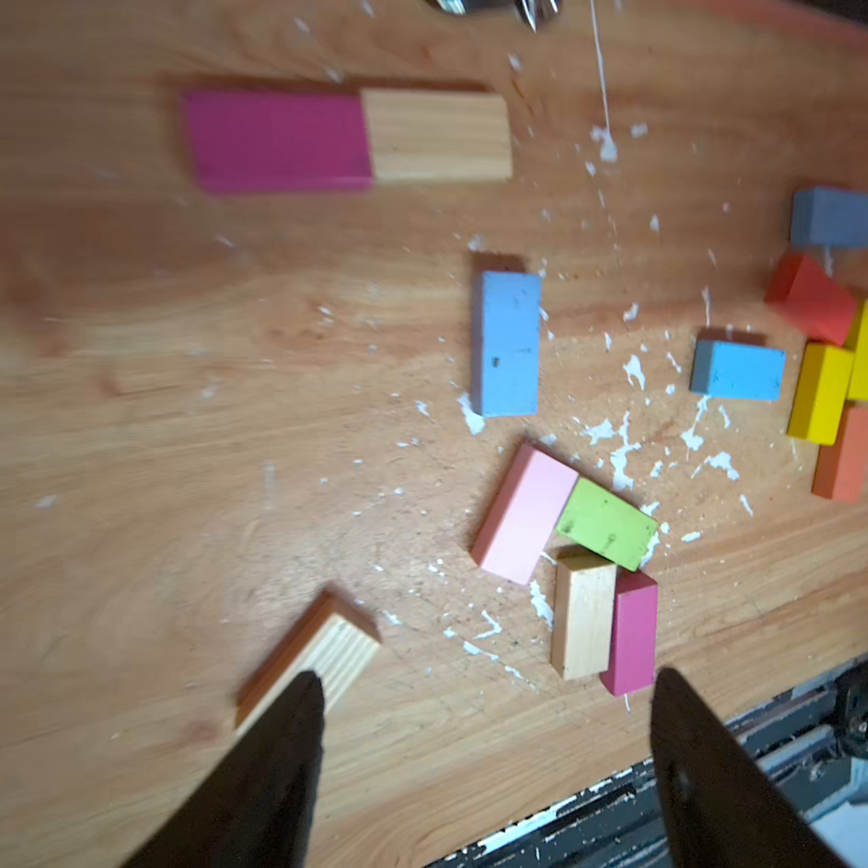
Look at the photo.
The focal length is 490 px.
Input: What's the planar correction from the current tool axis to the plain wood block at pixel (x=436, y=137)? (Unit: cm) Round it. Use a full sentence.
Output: Aligning the claw with the plain wood block at pixel (x=436, y=137) in gripper coordinates takes 2 centimeters to the left and 9 centimeters up.
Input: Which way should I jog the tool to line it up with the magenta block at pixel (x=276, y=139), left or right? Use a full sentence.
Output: For alignment with the magenta block at pixel (x=276, y=139), the direction of travel is left.
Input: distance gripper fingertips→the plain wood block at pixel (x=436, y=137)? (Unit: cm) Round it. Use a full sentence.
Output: Distance from the claw tips to the plain wood block at pixel (x=436, y=137) is estimated at 19 centimeters.
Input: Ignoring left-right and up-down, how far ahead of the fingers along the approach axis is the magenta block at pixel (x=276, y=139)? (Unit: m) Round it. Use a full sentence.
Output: The approach depth from the fingertips to the magenta block at pixel (x=276, y=139) is about 0.13 meters.
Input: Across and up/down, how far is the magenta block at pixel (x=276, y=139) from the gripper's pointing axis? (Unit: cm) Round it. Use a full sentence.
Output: The alignment correction needed for the magenta block at pixel (x=276, y=139) in the gripper frame is 7 centimeters to the left and 9 centimeters up.
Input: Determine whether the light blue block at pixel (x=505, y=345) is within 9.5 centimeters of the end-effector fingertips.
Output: no
